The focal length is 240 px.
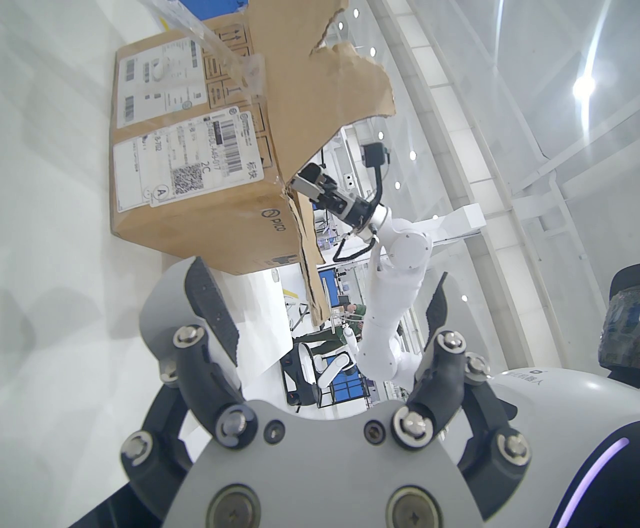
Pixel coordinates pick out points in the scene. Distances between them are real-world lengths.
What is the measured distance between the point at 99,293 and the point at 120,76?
238 mm

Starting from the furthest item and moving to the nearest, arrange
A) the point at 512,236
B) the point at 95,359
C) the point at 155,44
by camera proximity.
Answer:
the point at 512,236
the point at 155,44
the point at 95,359

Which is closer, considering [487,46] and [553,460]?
[553,460]

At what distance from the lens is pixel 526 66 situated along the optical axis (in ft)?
11.60

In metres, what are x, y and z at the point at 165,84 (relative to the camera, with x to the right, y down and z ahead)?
(-0.165, -0.185, 0.231)

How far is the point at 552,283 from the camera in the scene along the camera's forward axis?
4286mm

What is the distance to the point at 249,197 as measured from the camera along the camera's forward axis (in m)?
0.21

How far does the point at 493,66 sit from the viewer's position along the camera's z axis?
160.00 inches

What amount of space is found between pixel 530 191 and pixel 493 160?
3.143ft

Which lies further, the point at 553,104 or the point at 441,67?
the point at 441,67

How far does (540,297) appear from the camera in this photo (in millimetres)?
4469

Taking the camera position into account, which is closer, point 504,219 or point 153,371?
point 153,371

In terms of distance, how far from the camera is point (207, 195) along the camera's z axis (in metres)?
0.21

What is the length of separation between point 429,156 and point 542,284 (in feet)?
11.65

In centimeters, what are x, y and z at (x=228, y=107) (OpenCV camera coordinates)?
(-9.3, -15.0, 22.2)

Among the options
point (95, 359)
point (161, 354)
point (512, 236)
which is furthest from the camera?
point (512, 236)

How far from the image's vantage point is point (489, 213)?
4.72m

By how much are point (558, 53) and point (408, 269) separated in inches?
204.11

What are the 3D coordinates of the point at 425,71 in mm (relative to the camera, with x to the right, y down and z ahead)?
(2190, -4253, 5019)

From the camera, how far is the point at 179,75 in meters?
0.23

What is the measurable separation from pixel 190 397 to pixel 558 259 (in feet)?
19.25

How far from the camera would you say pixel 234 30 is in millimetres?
232

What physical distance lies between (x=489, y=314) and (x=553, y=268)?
59.85 inches
